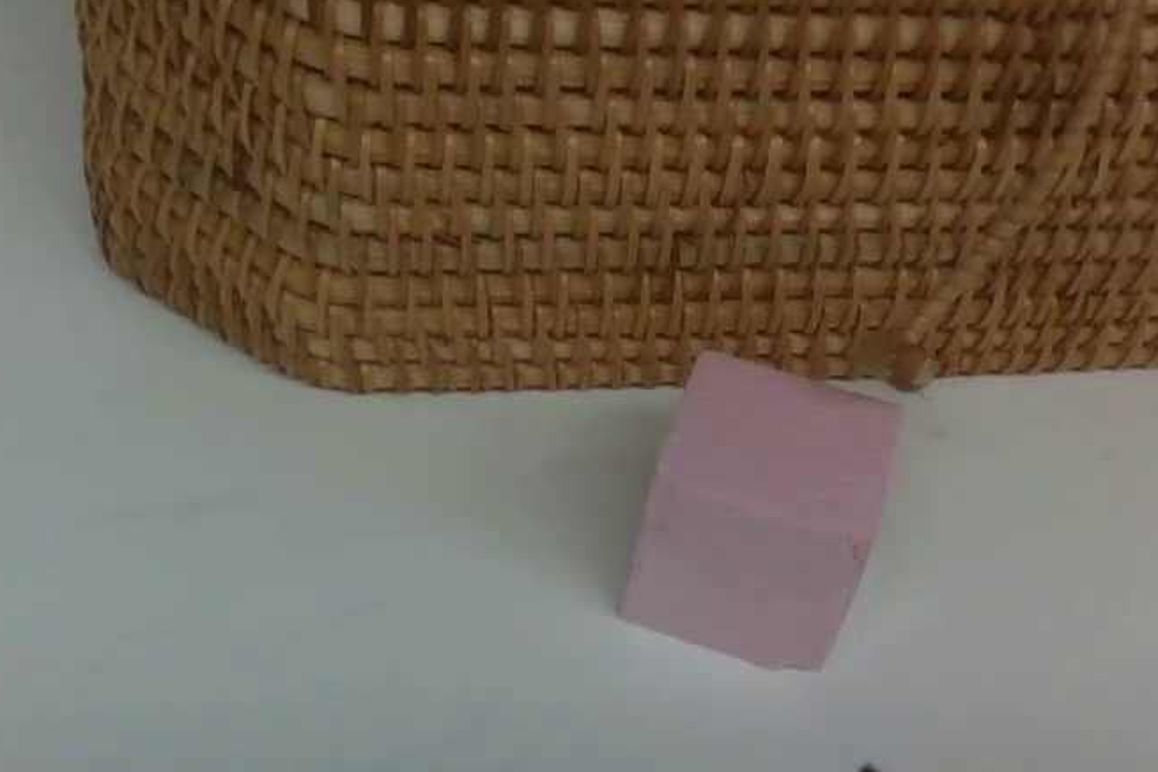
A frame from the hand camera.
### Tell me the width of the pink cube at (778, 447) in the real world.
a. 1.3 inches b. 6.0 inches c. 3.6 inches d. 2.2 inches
a. 1.3 inches

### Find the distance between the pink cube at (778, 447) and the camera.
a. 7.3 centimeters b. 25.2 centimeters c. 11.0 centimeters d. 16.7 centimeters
b. 25.2 centimeters

